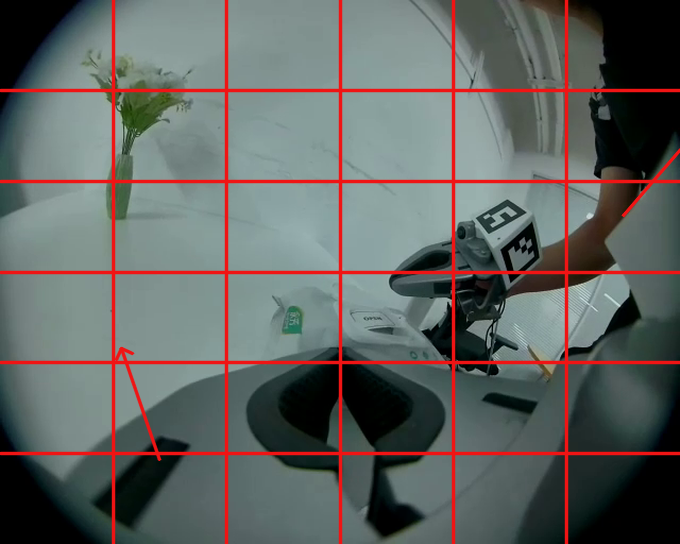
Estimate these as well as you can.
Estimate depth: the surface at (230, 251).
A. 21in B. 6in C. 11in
C
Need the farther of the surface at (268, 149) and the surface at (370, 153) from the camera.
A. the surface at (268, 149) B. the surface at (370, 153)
B
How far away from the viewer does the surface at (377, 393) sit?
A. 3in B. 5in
A
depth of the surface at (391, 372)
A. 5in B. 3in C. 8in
B
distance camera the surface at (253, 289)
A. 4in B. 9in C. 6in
B
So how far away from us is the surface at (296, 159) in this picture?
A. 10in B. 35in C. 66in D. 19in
D
